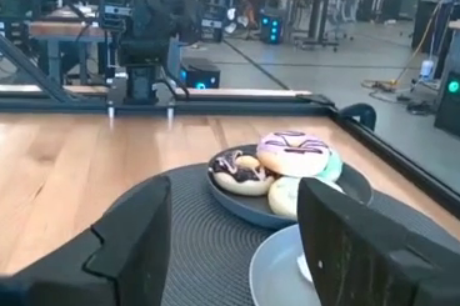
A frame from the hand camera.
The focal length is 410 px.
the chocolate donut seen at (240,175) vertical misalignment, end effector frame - 150 millimeters down.
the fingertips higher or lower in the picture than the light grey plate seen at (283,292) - Higher.
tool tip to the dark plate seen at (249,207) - 313 millimeters.
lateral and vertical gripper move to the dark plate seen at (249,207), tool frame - 47 millimeters to the right, then 158 millimeters down.
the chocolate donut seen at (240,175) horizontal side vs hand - Right.
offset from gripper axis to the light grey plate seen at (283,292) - 63 millimeters to the right, then 180 millimeters down.
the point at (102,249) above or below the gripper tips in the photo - Below.
